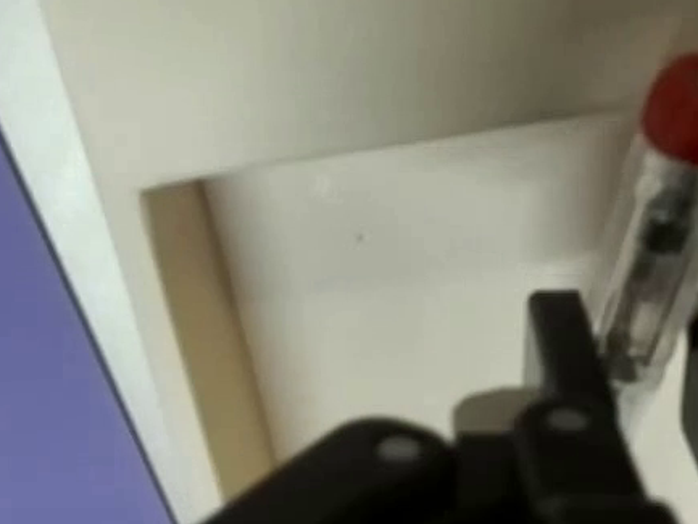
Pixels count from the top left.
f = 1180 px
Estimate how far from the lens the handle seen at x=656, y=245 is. The camera sees the handle seen at x=656, y=245 at a depth of 5.8 inches.
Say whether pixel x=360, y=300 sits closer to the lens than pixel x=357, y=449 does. nope
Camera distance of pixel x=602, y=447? Measured from the camera, pixel x=602, y=447 is 4.8 inches away.
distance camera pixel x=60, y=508 Pixel x=60, y=508 has a depth from the camera of 9.5 inches.
